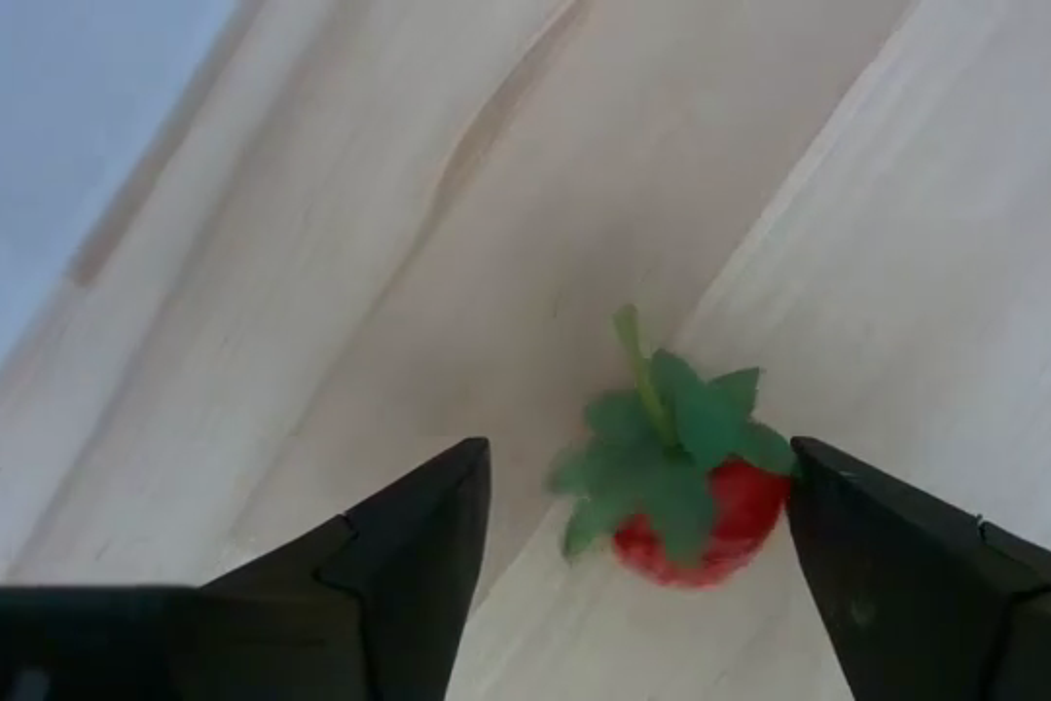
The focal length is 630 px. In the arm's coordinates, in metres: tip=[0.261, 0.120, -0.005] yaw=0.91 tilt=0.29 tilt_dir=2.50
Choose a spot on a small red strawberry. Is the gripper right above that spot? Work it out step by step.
Small red strawberry: pixel (680, 493)
Going straight down, the gripper lands at: (636, 467)
Gap right in the image ≈ 0.006 m
Gap up in the image ≈ -0.001 m
Image right, in the arm's axes = (cos(yaw), sin(yaw)) = (cos(0.91), sin(0.91)) = (0.614, 0.790)
Image up, in the arm's axes = (-sin(yaw), cos(yaw)) = (-0.790, 0.614)
Move = gap right * image right + gap up * image up = 0.006 * (0.614, 0.790) + (-0.001) * (-0.790, 0.614) = (0.004, 0.004) m
Goal = tip + move = (0.261, 0.120) + (0.004, 0.004) = (0.265, 0.124) m
Length of the move = sqrt(0.004^2 + 0.004^2) = 0.006 m
Lined up (within 0.02 m)? 0.006 < 0.02, so yes
